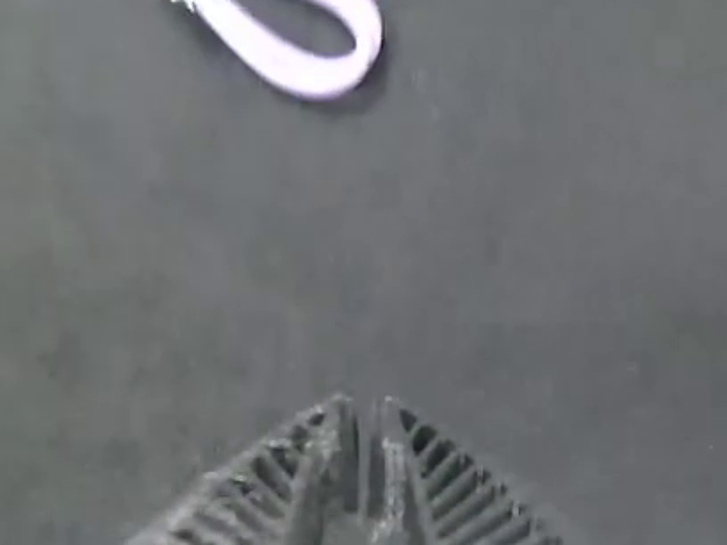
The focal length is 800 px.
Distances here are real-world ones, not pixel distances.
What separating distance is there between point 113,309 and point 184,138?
54 millimetres

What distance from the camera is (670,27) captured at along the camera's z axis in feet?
0.803

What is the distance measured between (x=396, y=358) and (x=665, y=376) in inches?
3.20

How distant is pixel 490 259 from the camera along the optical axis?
0.238 metres

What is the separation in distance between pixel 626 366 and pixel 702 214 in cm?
5.2

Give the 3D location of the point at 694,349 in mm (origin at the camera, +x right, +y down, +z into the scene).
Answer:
(100, 23, 234)

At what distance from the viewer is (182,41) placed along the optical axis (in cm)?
24.7

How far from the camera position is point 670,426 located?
0.231 m

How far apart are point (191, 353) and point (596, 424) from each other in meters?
0.120

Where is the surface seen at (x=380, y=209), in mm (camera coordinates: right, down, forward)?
(5, -19, 241)

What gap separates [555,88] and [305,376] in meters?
0.115

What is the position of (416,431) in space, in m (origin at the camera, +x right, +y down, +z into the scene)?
(0.008, 0.025, 0.124)

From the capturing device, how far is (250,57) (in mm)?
245

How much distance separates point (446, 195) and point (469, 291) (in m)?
0.030

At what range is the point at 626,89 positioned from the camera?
24.3 centimetres

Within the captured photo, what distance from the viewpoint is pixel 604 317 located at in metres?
0.235

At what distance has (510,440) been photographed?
0.760ft

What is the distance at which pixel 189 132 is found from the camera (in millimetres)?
244
